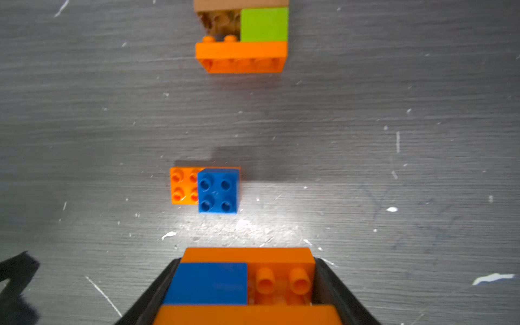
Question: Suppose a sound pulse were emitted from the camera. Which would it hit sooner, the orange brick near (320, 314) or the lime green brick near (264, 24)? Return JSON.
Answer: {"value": "the orange brick"}

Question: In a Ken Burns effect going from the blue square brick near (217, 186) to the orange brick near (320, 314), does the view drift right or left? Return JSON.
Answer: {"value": "right"}

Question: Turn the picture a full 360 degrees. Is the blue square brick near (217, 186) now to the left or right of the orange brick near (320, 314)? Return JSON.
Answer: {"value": "left"}

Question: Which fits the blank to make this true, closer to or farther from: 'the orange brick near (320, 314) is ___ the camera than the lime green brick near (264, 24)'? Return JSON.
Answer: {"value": "closer to"}

